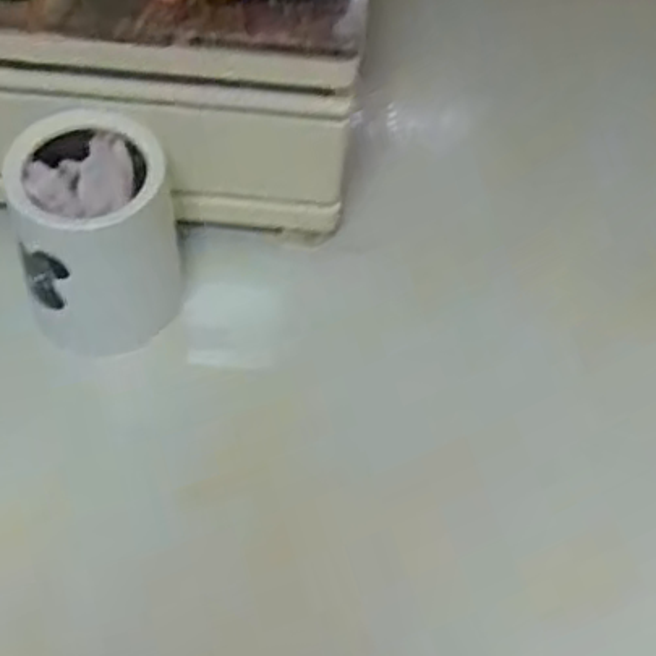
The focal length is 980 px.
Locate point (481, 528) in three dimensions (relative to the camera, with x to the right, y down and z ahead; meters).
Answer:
(0.250, 0.328, 1.620)

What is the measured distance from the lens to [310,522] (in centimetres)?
163.2

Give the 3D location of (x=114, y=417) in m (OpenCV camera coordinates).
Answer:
(-0.346, 0.144, 1.571)

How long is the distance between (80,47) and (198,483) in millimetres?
717

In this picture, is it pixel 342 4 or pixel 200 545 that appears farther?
pixel 200 545

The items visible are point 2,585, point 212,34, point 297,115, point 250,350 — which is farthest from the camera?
point 250,350

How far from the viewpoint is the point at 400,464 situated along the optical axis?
157.9 centimetres

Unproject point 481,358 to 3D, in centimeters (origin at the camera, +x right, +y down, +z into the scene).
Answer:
(24.9, 5.0, 160.5)

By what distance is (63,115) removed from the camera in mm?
1350

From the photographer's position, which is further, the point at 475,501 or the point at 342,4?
the point at 475,501

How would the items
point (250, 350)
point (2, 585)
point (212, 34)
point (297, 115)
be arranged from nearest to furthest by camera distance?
point (212, 34) < point (297, 115) < point (2, 585) < point (250, 350)

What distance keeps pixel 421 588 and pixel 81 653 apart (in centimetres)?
57.1

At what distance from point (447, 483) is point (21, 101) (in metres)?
0.880

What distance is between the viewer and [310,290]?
6.997 ft

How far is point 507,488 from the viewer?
159.9 cm

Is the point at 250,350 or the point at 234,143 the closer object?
the point at 234,143

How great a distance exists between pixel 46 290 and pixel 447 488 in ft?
2.317

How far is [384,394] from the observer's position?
1.534 meters

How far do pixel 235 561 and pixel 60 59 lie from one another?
84.7 centimetres

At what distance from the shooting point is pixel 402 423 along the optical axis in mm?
1548

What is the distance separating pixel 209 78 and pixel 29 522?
763mm

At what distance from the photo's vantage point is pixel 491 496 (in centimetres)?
160.2

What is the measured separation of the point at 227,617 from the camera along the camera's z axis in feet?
5.381
